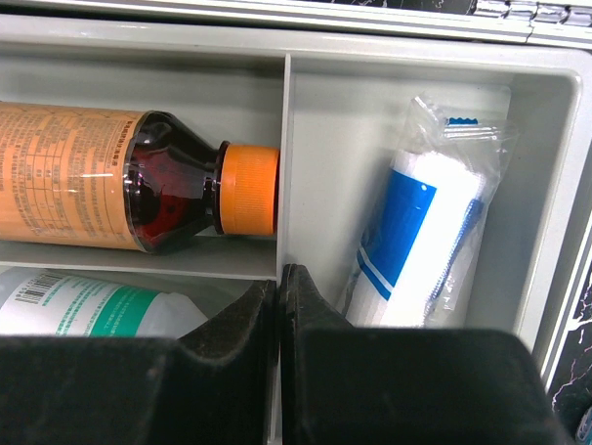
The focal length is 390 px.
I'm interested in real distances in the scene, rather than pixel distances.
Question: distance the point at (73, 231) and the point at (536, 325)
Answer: 5.9in

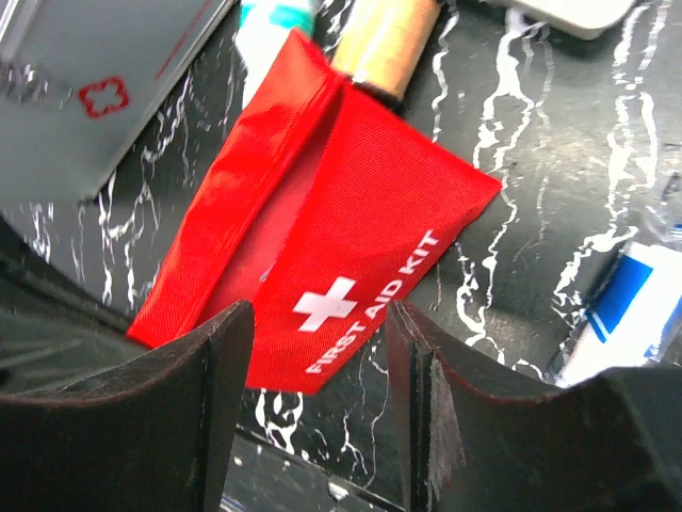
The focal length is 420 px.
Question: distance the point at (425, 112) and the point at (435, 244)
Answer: 3.2in

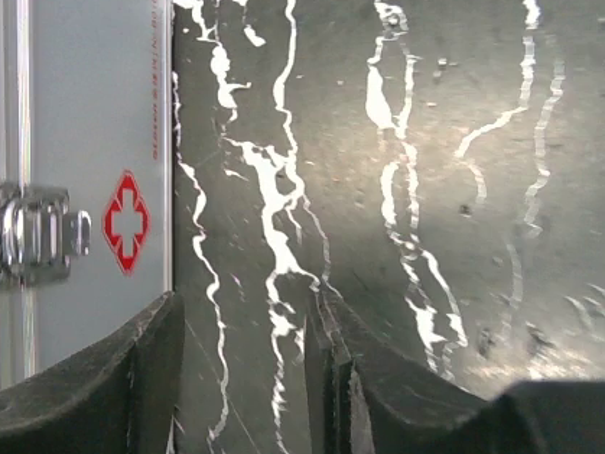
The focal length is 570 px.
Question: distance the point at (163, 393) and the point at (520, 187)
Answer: 7.2in

